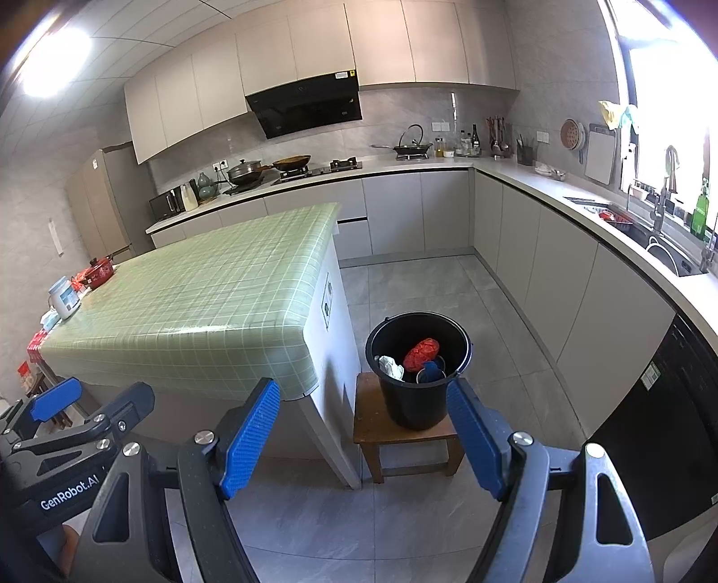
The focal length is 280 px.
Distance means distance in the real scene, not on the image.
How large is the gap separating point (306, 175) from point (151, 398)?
2.10 metres

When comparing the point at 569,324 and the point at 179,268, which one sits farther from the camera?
the point at 569,324

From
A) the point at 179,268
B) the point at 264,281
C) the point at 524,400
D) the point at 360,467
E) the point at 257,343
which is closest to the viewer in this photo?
the point at 257,343

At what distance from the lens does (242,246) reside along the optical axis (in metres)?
0.71

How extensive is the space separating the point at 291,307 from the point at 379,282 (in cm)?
162.2

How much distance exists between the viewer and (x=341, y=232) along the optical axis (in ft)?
6.78

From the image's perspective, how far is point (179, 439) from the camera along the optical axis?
1.02 m

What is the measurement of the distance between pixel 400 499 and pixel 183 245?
1278 mm

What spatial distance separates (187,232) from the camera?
1987 millimetres

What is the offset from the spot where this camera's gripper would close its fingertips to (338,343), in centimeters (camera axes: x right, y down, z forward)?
(-7.4, 7.1, 71.0)

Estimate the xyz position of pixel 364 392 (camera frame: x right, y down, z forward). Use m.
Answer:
(0.008, 0.251, 0.804)

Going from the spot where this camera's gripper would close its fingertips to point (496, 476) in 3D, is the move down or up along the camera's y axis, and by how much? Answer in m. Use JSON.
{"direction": "down", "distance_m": 0.018}

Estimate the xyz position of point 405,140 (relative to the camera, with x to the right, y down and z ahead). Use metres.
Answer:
(0.373, -1.430, 1.996)

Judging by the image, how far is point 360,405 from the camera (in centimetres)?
76.7

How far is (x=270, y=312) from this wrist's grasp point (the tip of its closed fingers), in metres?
0.34

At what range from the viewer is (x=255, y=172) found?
1962 mm

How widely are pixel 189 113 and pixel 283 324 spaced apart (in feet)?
7.88

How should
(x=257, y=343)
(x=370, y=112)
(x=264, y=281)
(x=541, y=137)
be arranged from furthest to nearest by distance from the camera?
(x=370, y=112) > (x=541, y=137) > (x=264, y=281) > (x=257, y=343)

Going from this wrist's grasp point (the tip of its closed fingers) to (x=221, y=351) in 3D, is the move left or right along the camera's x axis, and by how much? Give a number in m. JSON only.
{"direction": "left", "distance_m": 0.235}

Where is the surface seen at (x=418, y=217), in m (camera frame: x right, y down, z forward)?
(0.428, -0.698, 1.987)

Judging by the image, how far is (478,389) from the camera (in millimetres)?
1185

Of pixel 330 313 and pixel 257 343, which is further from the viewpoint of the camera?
pixel 330 313

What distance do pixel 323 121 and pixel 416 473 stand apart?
2.49 meters

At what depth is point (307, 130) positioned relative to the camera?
6.567 feet

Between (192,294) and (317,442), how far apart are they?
48.8 cm

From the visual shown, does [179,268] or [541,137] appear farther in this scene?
[541,137]

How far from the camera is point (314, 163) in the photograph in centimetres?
219.2
